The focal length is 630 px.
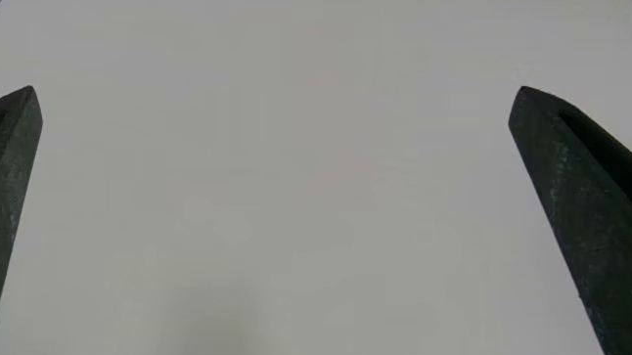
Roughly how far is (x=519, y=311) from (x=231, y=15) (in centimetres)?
24.2

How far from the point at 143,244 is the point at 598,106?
24.7cm

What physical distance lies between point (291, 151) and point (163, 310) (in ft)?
0.35

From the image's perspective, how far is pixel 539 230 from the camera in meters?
0.30

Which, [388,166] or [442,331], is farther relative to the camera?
[388,166]

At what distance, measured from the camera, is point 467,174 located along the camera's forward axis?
12.69 inches

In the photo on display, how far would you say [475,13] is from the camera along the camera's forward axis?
404 mm

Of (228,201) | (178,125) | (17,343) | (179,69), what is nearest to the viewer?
(17,343)

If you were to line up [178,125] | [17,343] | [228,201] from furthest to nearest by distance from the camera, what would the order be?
[178,125], [228,201], [17,343]

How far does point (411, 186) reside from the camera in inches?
12.45

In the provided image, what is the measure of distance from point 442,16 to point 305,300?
8.44 inches

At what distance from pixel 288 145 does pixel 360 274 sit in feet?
0.27

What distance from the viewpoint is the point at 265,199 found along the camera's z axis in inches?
12.10

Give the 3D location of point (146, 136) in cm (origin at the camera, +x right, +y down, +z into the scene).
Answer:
(-9.1, -2.2, 32.8)

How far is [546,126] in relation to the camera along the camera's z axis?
0.12 meters

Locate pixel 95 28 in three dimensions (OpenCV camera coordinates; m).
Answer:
(-0.142, -0.096, 0.386)

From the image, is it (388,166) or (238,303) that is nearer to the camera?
(238,303)

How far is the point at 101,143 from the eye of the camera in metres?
0.32

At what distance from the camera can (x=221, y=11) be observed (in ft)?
1.31

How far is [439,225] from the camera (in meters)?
0.30

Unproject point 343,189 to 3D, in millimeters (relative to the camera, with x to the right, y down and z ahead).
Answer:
(12, 5, 313)

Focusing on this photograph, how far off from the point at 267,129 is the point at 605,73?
0.19m

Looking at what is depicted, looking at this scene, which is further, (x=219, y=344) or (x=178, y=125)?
(x=178, y=125)
